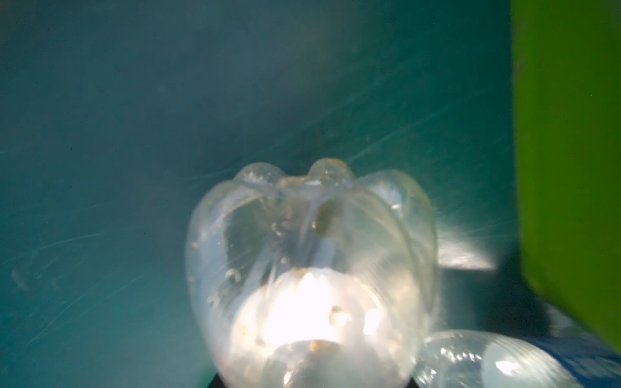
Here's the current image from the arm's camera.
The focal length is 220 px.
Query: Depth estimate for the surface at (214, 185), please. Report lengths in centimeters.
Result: Approx. 10.5 cm.
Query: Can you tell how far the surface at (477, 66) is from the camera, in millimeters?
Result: Approx. 89 mm.
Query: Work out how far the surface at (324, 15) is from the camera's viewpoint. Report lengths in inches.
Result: Approx. 3.4 in.
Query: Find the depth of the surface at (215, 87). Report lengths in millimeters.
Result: Approx. 94 mm.
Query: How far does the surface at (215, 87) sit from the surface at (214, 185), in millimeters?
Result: Approx. 40 mm.
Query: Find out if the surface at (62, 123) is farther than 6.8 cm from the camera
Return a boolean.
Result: True
